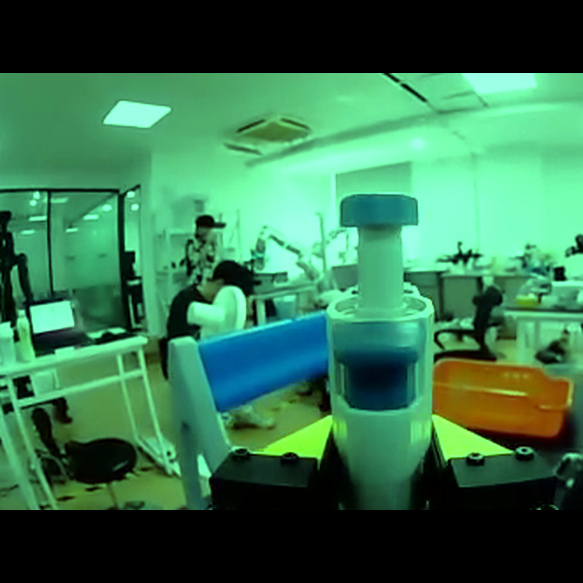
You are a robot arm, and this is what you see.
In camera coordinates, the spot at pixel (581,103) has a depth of 2.49 m.
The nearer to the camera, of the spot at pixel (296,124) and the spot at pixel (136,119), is the spot at pixel (136,119).
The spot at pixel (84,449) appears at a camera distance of 1.33 m.
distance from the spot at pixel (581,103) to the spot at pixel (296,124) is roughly 3.16 m
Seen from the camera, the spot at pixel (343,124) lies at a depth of 4.11 m.
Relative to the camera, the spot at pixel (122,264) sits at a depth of 5.63 m.
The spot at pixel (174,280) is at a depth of 4.56 m.
